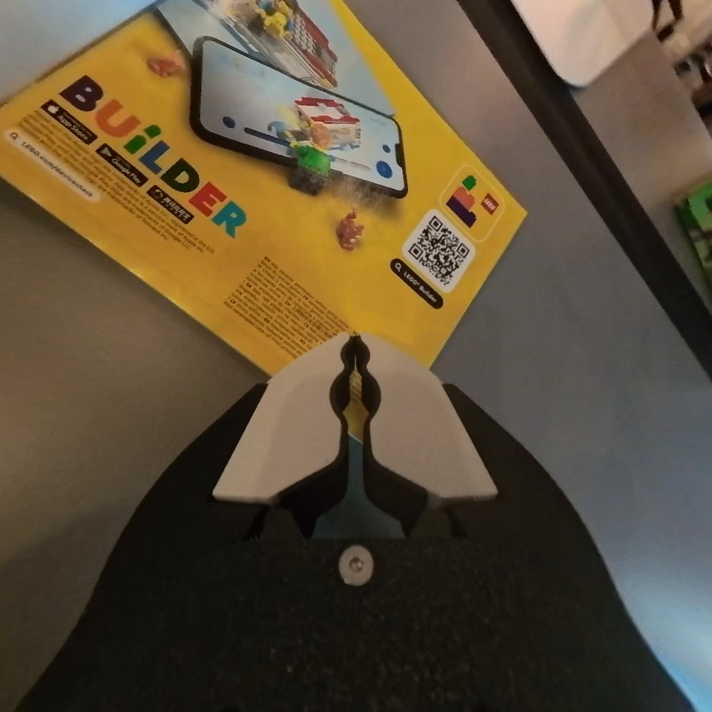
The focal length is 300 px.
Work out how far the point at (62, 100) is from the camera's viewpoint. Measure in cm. 11.6
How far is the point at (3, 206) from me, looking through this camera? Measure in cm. 11.1
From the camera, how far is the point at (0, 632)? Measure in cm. 10.1
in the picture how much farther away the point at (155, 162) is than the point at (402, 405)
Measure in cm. 3.7
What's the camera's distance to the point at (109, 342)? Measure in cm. 11.8
